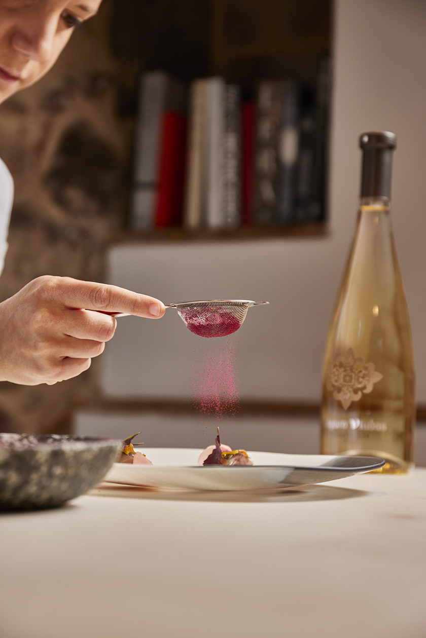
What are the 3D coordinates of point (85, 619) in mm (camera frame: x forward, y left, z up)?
(243, 49, -115)

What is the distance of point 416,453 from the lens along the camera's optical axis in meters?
1.23

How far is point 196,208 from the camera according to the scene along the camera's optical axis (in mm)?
1429

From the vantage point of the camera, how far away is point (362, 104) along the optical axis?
134 centimetres

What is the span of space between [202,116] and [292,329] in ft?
1.68

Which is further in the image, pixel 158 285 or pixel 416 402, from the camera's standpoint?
pixel 158 285

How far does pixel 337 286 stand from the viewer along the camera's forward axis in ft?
4.48

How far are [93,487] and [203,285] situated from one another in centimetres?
108

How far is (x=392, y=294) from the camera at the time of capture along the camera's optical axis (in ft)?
2.80

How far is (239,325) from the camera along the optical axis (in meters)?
0.78

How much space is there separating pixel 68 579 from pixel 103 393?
4.31ft

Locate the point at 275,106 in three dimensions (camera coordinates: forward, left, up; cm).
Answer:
(135, -13, 45)

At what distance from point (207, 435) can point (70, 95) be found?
90 cm

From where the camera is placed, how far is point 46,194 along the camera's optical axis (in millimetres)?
1566

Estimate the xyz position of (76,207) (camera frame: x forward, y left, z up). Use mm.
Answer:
(1598, 341, 281)

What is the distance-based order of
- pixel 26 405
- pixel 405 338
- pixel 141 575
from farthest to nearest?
pixel 26 405 → pixel 405 338 → pixel 141 575

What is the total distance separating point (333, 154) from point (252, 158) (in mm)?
172

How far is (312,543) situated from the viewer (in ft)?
1.17

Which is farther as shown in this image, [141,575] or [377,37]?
[377,37]

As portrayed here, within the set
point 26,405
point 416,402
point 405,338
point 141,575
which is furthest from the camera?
point 26,405

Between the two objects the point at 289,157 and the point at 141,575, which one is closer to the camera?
the point at 141,575

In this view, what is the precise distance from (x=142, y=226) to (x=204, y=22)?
59 cm

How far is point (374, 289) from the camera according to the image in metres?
0.85
